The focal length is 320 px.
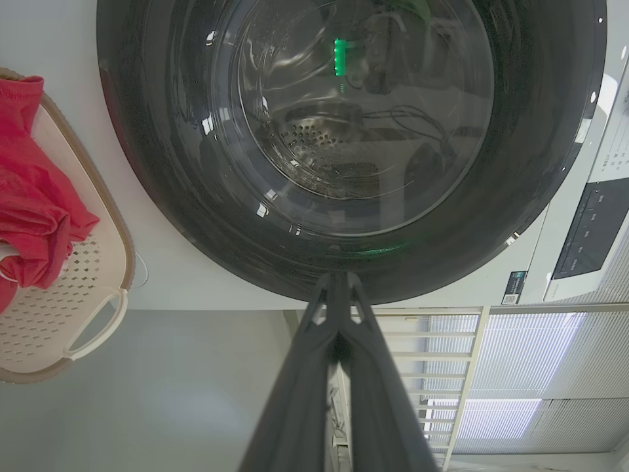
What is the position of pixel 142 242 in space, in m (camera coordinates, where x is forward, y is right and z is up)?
(0.504, -0.260, -0.012)

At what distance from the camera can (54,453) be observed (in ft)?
1.625

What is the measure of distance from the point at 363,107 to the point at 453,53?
0.109 meters

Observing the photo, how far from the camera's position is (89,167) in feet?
1.422

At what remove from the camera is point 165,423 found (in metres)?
0.761

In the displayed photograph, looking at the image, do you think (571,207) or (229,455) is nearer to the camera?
(571,207)

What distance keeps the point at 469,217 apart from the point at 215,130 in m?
0.319

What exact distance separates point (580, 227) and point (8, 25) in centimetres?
73.4

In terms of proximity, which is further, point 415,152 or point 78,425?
point 78,425

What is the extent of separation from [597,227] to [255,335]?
1.230m

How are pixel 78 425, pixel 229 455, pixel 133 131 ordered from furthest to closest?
pixel 229 455, pixel 78 425, pixel 133 131

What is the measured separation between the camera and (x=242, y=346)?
4.005 ft

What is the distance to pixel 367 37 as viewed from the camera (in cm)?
34.9

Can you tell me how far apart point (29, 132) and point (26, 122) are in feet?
0.069

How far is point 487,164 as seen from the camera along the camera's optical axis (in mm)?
348

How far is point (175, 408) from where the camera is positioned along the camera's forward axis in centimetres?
80.8

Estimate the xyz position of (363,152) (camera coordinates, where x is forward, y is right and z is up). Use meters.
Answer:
(0.406, 0.065, 0.105)

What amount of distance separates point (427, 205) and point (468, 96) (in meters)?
0.129

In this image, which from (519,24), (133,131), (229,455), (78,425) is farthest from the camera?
(229,455)

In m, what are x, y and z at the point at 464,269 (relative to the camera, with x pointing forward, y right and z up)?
(0.395, 0.196, -0.044)

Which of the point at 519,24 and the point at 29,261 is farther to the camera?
the point at 29,261

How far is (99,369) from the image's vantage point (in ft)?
1.963

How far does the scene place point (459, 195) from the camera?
372 mm
